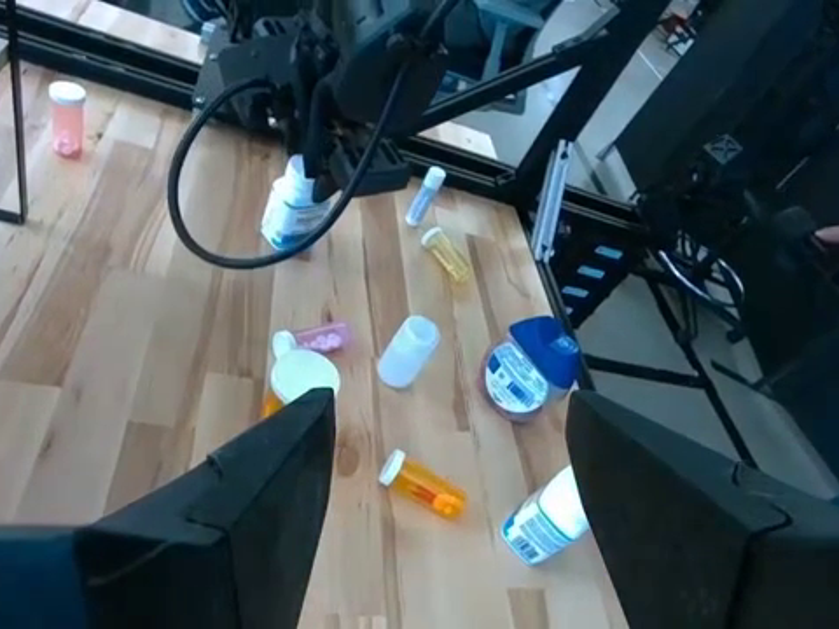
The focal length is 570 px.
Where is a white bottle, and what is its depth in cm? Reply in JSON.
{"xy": [544, 525], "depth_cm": 39.5}
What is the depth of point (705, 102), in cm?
291.8
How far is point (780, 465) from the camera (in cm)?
209.6
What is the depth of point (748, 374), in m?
2.441
